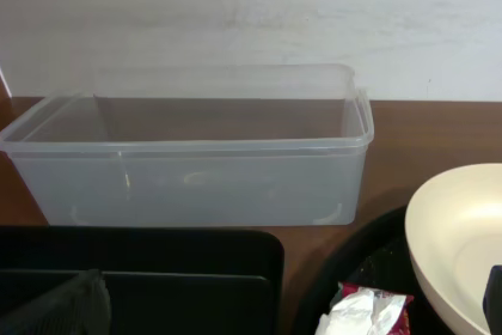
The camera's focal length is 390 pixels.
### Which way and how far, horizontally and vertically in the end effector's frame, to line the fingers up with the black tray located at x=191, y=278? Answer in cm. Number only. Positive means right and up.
[-9, -15]

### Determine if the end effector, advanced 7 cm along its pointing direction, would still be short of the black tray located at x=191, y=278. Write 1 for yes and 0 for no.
1

